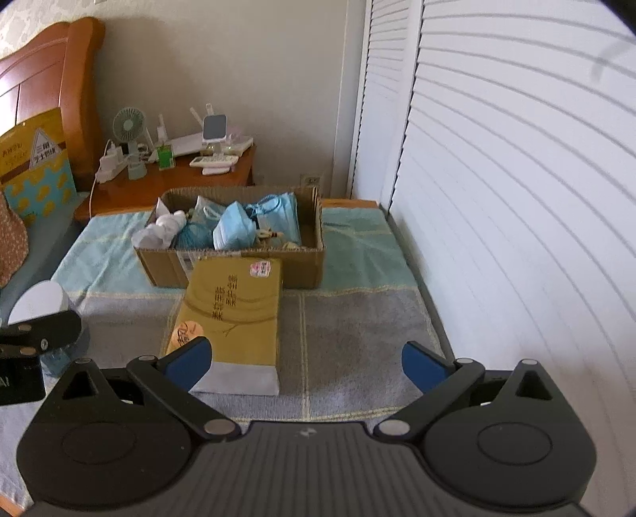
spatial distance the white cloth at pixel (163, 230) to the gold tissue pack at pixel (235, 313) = 6.2 inches
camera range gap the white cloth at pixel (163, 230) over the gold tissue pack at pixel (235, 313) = 2.8 inches
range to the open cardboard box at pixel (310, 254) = 12.5 inches
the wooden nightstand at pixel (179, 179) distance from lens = 27.6 inches
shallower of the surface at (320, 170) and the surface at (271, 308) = The surface at (271, 308)
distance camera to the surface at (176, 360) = 3.7 inches
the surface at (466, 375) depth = 3.0 inches
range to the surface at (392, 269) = 15.0 inches
